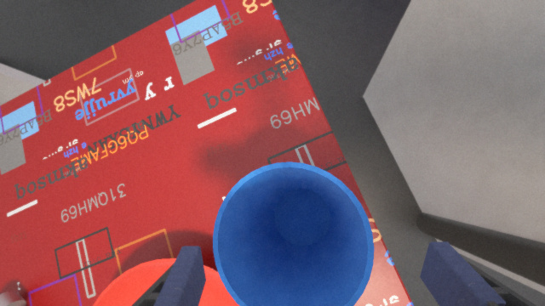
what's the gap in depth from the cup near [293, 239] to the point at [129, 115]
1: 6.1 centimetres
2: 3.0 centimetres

1

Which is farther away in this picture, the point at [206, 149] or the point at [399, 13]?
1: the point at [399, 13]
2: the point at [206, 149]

1

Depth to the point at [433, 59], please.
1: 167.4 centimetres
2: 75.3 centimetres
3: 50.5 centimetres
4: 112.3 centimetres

3

